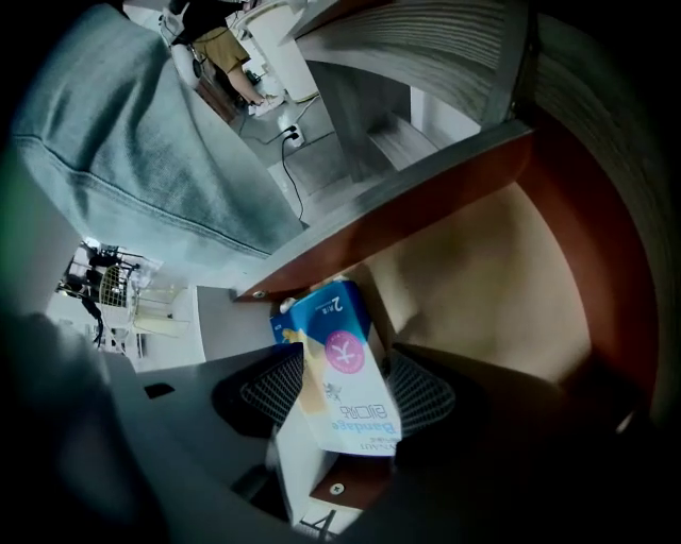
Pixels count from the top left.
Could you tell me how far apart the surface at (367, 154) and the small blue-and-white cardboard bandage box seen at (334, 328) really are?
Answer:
860 mm
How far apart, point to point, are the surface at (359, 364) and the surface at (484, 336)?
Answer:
92 mm
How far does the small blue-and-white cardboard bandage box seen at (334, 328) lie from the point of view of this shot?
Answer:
107 mm
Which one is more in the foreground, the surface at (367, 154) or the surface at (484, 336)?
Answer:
The surface at (484, 336)
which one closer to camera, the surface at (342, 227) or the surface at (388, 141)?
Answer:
The surface at (342, 227)
